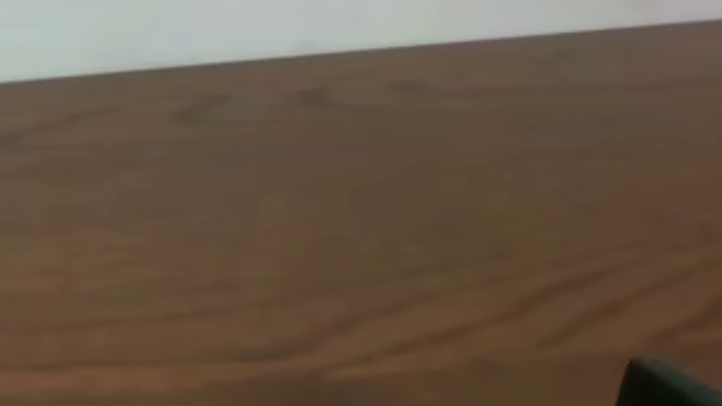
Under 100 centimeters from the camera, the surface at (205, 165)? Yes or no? Yes.
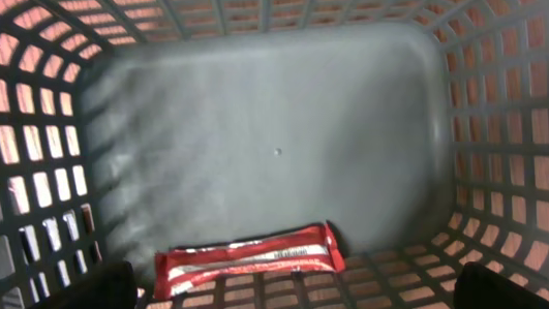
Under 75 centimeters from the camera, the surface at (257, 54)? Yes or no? Yes.
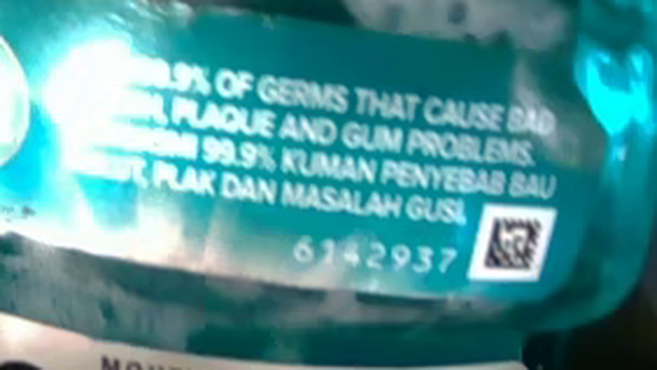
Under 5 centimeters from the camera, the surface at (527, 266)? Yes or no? No.
